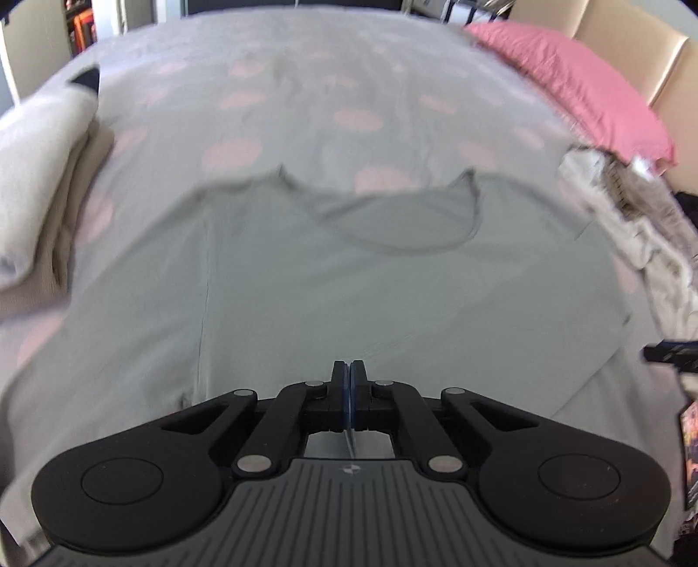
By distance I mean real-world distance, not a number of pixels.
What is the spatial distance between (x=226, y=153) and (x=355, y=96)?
0.791 feet

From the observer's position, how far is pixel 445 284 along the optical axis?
26.6 centimetres

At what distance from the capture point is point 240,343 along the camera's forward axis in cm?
21.1

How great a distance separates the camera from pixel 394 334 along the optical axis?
23.5 cm

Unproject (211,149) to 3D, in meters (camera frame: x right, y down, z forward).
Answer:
(-0.161, -0.163, 0.330)

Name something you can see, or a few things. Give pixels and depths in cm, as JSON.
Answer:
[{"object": "shirt", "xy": [306, 271], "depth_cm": 25.2}]

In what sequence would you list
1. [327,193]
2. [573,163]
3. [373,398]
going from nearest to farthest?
[373,398], [327,193], [573,163]

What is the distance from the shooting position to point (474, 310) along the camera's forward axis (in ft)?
0.839

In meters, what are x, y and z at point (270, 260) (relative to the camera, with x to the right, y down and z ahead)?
(-0.062, -0.023, 0.251)

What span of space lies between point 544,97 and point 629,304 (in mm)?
695

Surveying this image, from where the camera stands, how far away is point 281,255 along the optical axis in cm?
25.6

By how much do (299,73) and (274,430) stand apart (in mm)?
580

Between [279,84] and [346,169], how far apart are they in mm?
253

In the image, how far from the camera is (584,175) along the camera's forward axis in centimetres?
40.7

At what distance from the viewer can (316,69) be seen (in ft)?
1.624

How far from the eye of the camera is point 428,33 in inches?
32.68

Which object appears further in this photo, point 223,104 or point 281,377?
point 223,104

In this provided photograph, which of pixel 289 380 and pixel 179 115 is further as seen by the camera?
pixel 179 115
